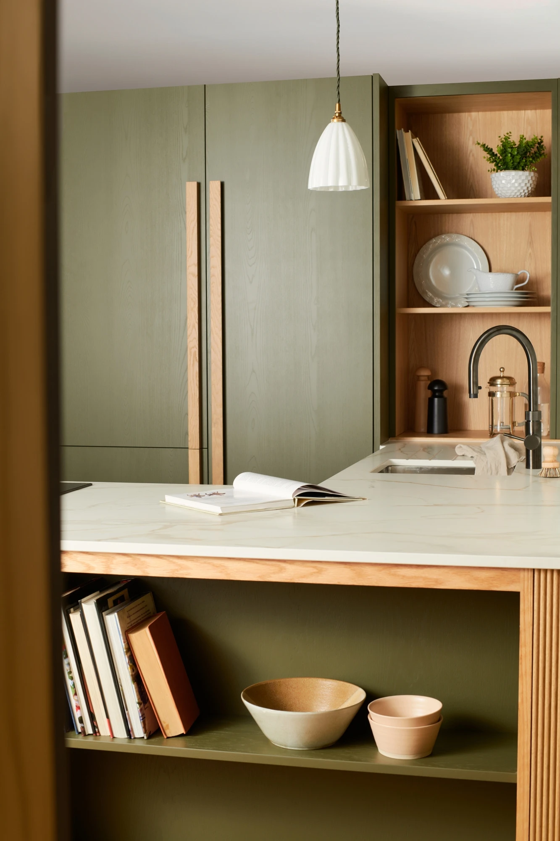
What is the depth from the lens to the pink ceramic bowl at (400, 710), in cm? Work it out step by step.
Edge pixels: (368, 710), (441, 710)
Physical size across the line of sight ~ 13.6 cm
Size in pixels = 441 - 368 = 73 px
Focal length ~ 830 px
Distance = focal length * physical size / size in pixels = 830 * 13.6 / 73 = 154.6 cm
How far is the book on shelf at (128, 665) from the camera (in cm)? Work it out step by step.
Edge pixels: (127, 601), (156, 730)
Physical size across the line of sight ~ 25.0 cm
Size in pixels = sqrt((156 - 127)**2 + (730 - 601)**2) = 132 px
Distance = focal length * physical size / size in pixels = 830 * 25.0 / 132 = 157.2 cm
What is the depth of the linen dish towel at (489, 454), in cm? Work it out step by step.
Edge pixels: (460, 455), (517, 440)
Physical size across the line of sight ~ 16.7 cm
Size in pixels = sqrt((517 - 460)**2 + (455 - 440)**2) = 59 px
Distance = focal length * physical size / size in pixels = 830 * 16.7 / 59 = 234.9 cm
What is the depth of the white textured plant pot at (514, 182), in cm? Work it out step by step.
Edge pixels: (491, 182), (536, 182)
Physical size across the line of sight ~ 17.4 cm
Size in pixels = 536 - 491 = 45 px
Distance = focal length * physical size / size in pixels = 830 * 17.4 / 45 = 320.9 cm
